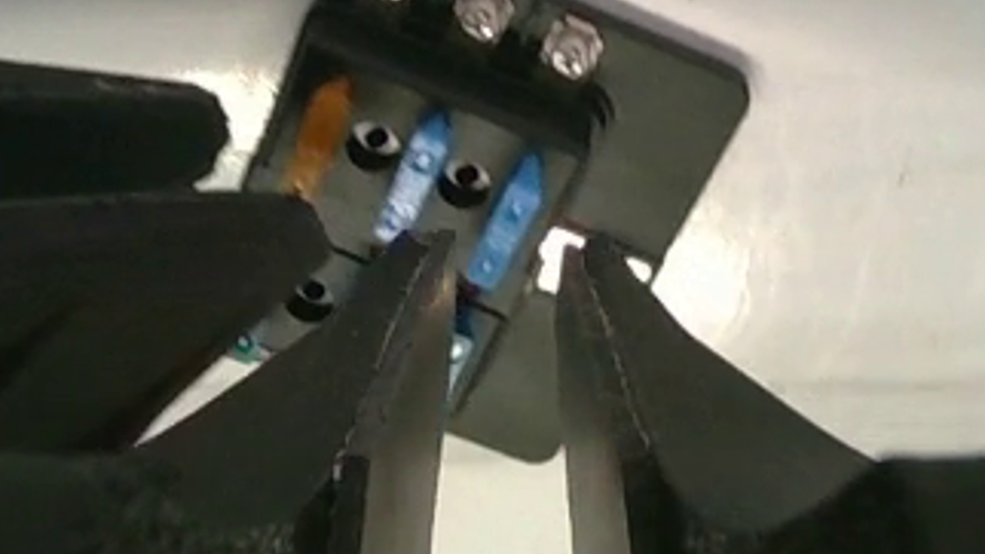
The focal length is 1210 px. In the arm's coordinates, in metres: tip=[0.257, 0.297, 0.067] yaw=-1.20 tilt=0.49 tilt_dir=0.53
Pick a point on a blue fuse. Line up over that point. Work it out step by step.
Blue fuse: pixel (521, 200)
Where the gripper would land: (509, 146)
Offset right in the picture ~ 0.002 m
Offset up in the picture ~ -0.008 m
Picture right, in the arm's axes = (cos(yaw), sin(yaw)) = (cos(-1.20), sin(-1.20)) = (0.362, -0.932)
Picture up, in the arm's axes = (-sin(yaw), cos(yaw)) = (0.932, 0.362)
Move = offset right * picture right + offset up * picture up = 0.002 * (0.362, -0.932) + (-0.008) * (0.932, 0.362) = (-0.007, -0.005) m
Goal = tip + move = (0.257, 0.297) + (-0.007, -0.005) = (0.250, 0.292) m
Length of the move = sqrt((-0.007)**2 + (-0.005)**2) = 0.009 m
Already lined up (within 0.02 m)? 0.009 < 0.02, so yes
